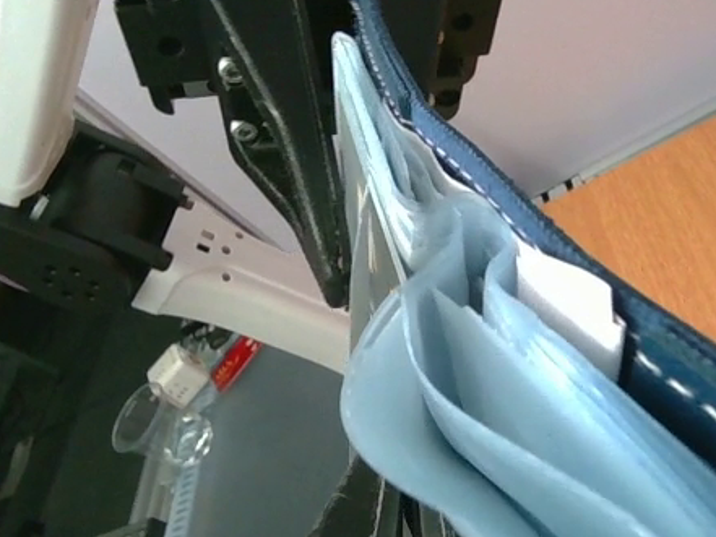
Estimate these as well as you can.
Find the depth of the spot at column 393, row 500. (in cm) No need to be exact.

Its depth is about 8 centimetres.

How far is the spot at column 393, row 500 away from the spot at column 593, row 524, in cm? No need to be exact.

Best guess: 2 centimetres.

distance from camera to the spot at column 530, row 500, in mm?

About 70 millimetres from the camera.

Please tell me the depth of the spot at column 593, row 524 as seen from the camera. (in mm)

66 millimetres or so.

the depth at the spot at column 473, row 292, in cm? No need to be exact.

9 centimetres or so.

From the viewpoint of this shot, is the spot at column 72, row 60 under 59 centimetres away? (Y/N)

Y

